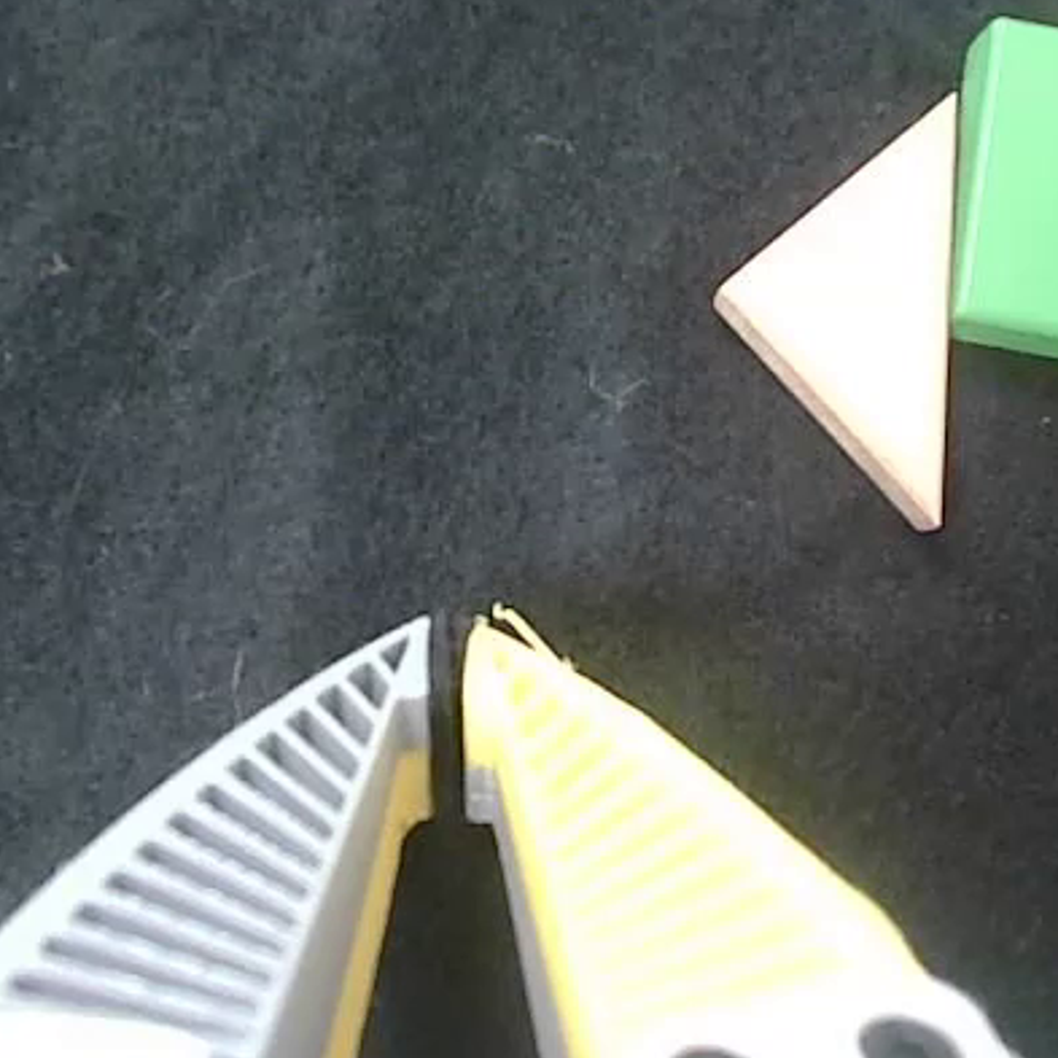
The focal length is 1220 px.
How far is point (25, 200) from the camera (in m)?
0.140
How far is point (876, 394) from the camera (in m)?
0.138
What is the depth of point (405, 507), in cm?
13.8
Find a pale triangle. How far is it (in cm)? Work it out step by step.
Pixel: (865, 348)
Edge pixels: (714, 306), (945, 313)
Size in the image = sqrt((945 - 714)^2 + (313 - 306)^2) = 231 px
Real size ≈ 2.6 cm
Distance from the camera = focal length * real size / size in the image = 1220 * 2.6 / 231 = 13.7 cm
